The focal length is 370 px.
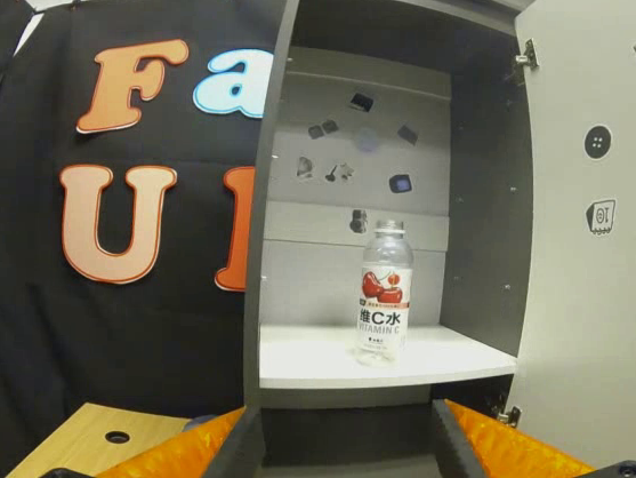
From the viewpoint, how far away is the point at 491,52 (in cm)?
53.3

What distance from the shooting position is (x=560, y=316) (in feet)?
1.162

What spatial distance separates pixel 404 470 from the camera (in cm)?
42.4

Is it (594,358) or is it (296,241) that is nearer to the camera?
(594,358)

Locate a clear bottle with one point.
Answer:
(385,292)

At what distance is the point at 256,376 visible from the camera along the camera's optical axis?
1.185 ft

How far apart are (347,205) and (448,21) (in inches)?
16.53

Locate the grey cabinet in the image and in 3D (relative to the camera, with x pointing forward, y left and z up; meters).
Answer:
[282, 206], at (0.673, 0.065, 0.067)

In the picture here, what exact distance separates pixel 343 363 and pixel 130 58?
38.45 inches

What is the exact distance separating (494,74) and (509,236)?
33.1cm

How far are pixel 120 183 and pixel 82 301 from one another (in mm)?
335

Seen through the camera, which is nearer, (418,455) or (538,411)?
(538,411)

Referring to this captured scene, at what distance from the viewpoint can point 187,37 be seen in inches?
32.52

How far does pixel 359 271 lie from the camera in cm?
69.1

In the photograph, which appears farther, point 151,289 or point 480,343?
point 151,289

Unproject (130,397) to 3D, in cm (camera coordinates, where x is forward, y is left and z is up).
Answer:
(78.0, 49.2, -45.2)

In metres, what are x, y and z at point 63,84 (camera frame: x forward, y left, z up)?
(0.755, 0.722, 0.487)

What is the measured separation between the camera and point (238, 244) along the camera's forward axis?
0.817 m

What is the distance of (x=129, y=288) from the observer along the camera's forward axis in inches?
30.68
